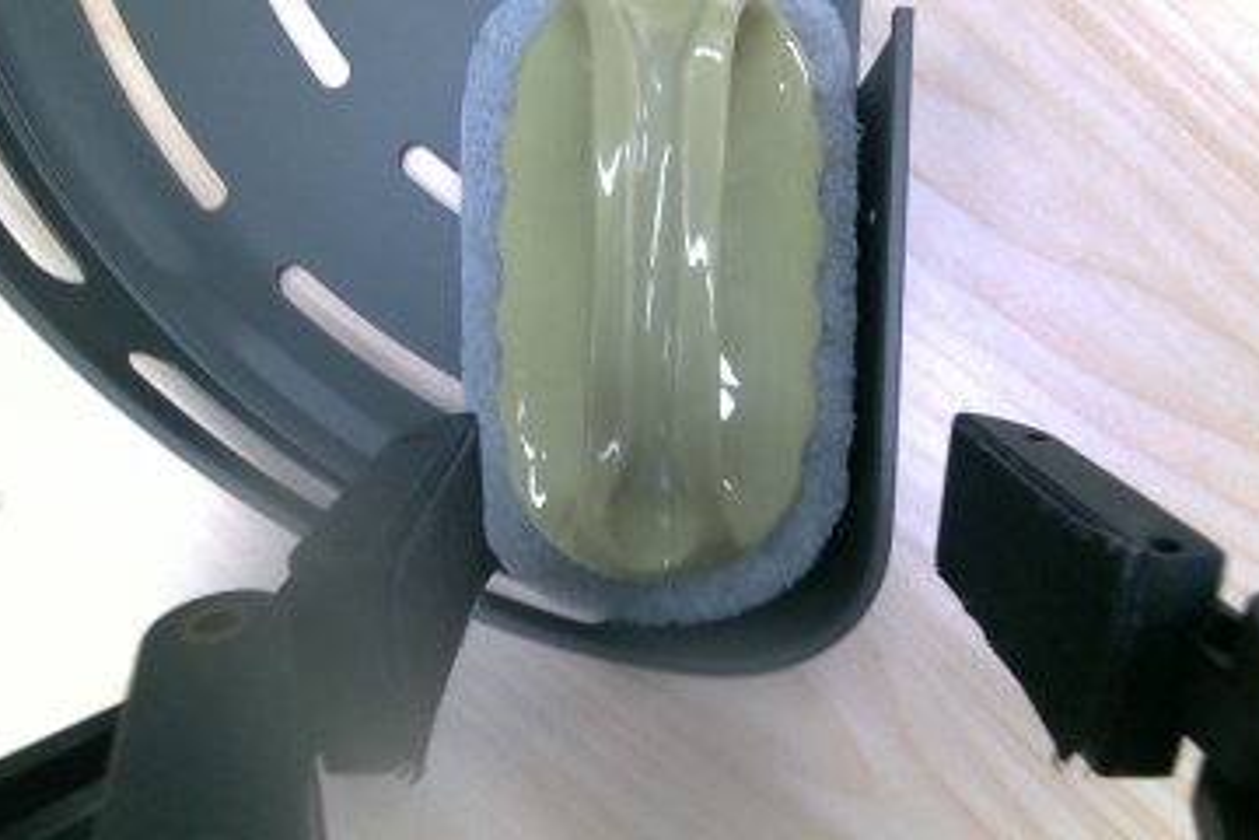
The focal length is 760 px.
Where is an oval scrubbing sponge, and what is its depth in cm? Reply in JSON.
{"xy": [687, 600], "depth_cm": 15.2}
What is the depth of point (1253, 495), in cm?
17.6
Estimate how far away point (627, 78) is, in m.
0.128
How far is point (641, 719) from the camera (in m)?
0.183
